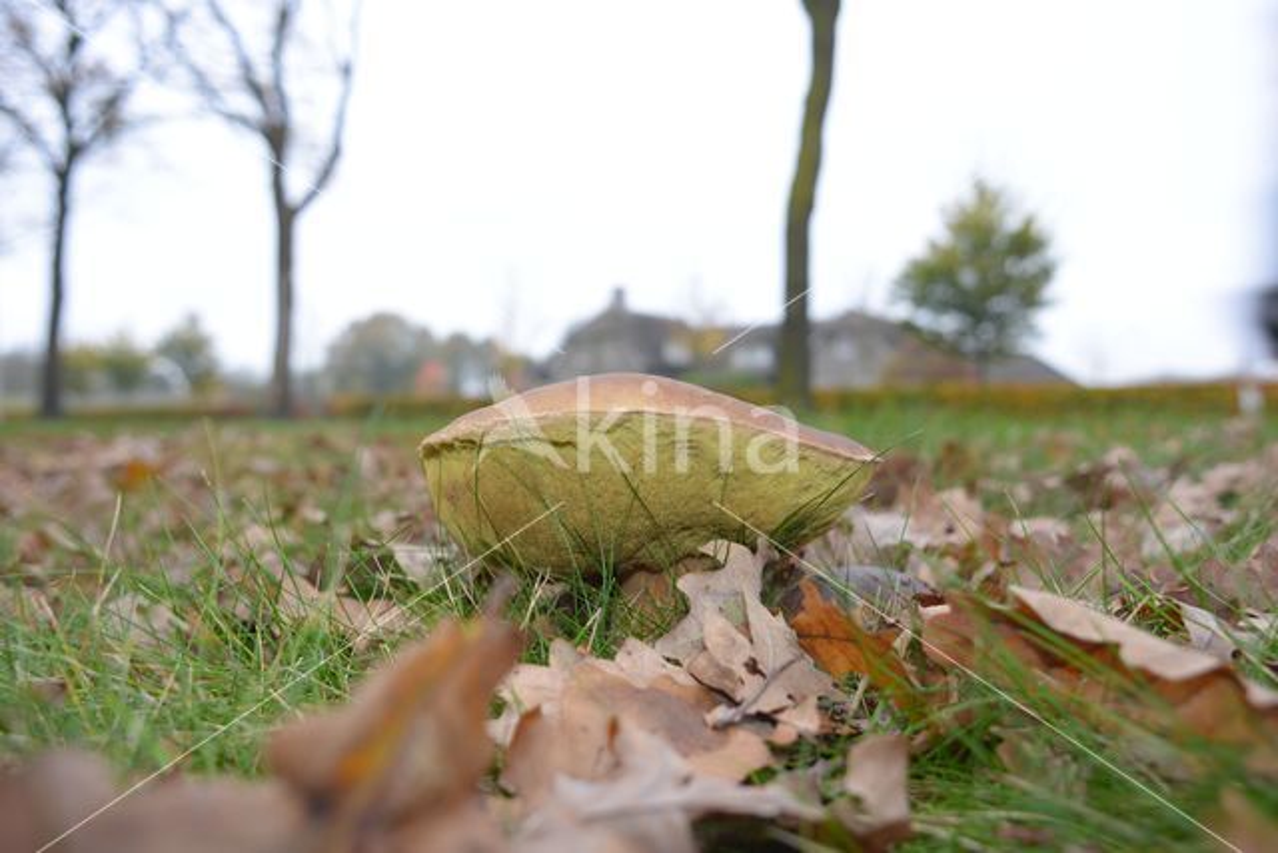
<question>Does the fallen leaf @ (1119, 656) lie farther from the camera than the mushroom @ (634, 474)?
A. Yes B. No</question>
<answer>B</answer>
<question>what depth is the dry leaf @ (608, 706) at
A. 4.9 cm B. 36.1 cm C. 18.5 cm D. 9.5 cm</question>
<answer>B</answer>
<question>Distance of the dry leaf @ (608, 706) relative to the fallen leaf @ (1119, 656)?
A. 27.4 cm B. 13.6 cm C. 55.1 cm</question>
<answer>B</answer>
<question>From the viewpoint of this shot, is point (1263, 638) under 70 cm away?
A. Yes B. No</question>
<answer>A</answer>
